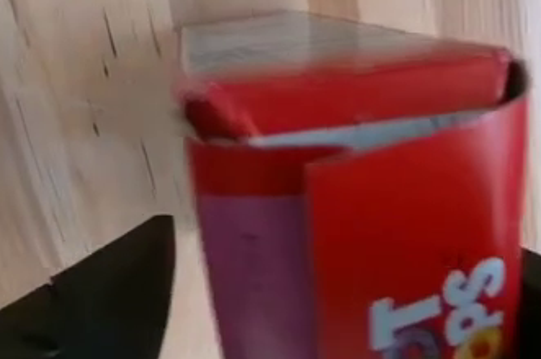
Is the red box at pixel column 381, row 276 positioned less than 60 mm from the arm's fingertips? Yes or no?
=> Yes
